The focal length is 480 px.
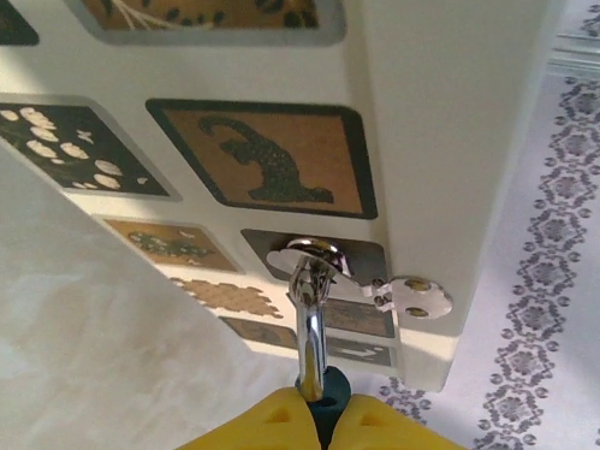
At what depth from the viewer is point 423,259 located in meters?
0.082

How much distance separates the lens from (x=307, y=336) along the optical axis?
86mm

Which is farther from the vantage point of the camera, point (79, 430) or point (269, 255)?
point (79, 430)

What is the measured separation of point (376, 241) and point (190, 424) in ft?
0.606

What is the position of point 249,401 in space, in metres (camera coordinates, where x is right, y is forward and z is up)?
(-0.031, 0.290, -0.110)

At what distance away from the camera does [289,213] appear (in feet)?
0.252

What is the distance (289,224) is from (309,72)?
3.4 cm

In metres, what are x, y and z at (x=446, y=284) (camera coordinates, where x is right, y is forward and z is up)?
(0.028, 0.088, -0.011)

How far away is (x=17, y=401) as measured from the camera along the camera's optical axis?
0.129 m

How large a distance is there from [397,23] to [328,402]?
65 mm

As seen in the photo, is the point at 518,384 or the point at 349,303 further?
the point at 518,384

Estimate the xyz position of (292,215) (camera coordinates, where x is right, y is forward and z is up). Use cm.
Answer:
(-0.1, 7.8, 0.1)

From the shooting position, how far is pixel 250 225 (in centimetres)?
8.3

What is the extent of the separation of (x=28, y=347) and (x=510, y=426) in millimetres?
600

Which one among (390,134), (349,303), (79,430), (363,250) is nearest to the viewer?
(390,134)

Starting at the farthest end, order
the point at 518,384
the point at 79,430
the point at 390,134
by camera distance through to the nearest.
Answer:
the point at 518,384
the point at 79,430
the point at 390,134

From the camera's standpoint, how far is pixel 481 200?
2.47 inches

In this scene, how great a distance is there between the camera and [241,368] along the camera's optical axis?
267mm

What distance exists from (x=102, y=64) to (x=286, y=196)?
3.0 centimetres

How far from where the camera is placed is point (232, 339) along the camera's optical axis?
0.813ft

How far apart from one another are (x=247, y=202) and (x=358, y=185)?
0.019 m

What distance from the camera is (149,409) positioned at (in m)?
0.190

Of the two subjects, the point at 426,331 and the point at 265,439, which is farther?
the point at 426,331
